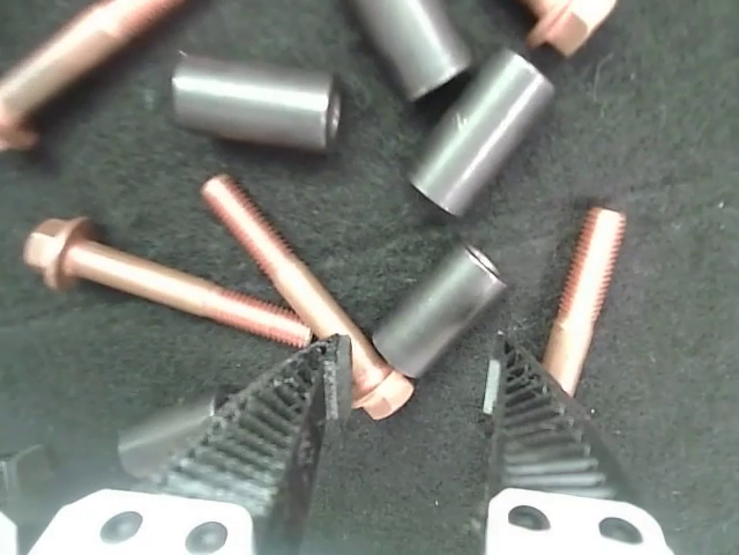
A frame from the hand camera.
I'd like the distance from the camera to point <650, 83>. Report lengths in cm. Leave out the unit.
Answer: 12.9
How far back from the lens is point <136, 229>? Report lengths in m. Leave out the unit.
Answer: 0.168
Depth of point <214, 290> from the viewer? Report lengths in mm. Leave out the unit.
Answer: 159
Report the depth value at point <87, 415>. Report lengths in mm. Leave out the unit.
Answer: 195
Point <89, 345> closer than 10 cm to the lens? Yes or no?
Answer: no
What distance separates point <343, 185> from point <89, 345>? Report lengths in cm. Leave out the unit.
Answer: 10.9
